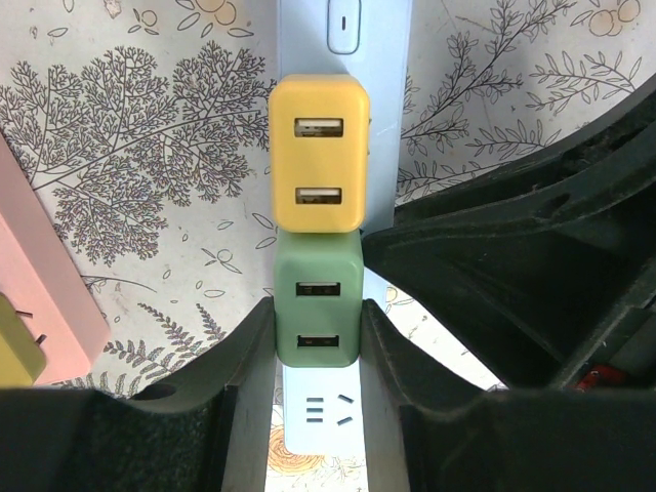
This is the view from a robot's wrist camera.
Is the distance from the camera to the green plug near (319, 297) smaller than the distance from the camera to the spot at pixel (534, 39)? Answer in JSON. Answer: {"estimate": true}
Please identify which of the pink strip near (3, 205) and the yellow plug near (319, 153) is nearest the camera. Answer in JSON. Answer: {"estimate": "yellow plug"}
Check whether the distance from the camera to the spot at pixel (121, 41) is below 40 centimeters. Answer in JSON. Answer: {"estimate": true}
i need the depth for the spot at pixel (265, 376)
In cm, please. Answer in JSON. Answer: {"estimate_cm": 9.6}
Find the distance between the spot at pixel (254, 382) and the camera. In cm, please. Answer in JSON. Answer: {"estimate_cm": 8.0}
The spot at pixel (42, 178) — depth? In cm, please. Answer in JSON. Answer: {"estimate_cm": 18.8}
